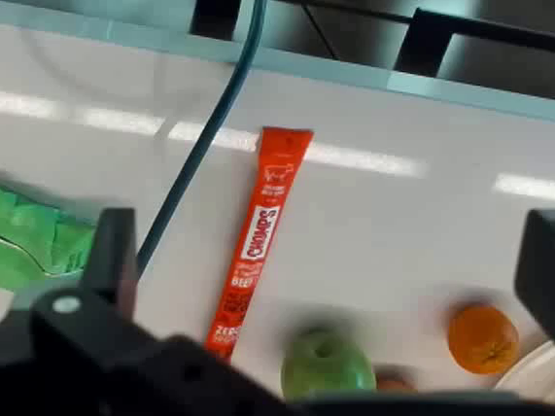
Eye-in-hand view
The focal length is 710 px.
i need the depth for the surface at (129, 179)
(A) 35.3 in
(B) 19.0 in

B

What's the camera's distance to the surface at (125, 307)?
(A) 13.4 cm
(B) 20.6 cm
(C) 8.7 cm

A

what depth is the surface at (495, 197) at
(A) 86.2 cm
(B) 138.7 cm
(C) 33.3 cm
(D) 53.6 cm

D

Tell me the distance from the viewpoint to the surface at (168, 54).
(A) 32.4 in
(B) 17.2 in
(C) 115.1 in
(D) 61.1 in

B

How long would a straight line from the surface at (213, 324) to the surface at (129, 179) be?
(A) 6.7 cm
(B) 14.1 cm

B

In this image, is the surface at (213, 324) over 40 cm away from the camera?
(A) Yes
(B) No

A

